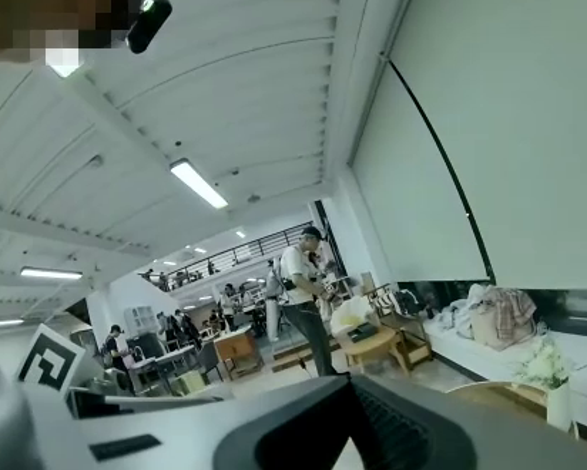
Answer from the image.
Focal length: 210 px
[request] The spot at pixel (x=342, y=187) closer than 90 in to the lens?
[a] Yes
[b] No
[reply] b
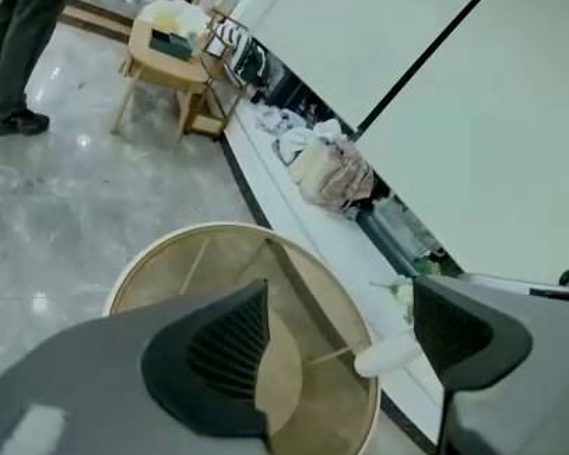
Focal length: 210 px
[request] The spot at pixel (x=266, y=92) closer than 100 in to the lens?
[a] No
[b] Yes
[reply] b
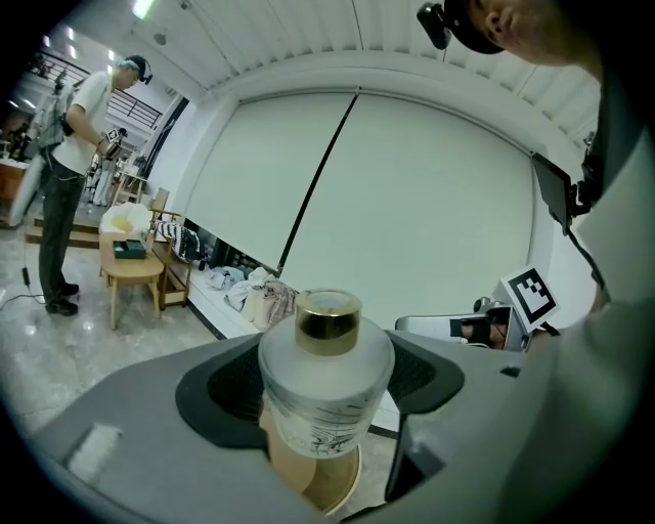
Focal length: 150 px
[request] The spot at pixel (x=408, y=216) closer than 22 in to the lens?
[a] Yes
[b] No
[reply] b
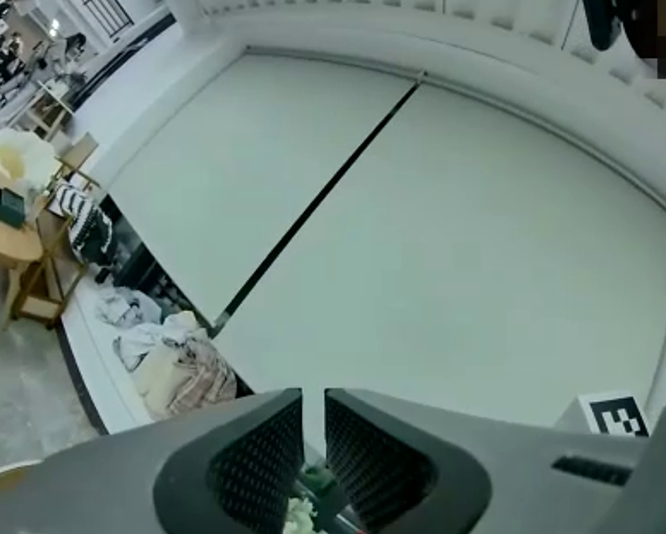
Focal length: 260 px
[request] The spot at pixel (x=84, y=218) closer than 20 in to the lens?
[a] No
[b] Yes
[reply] a
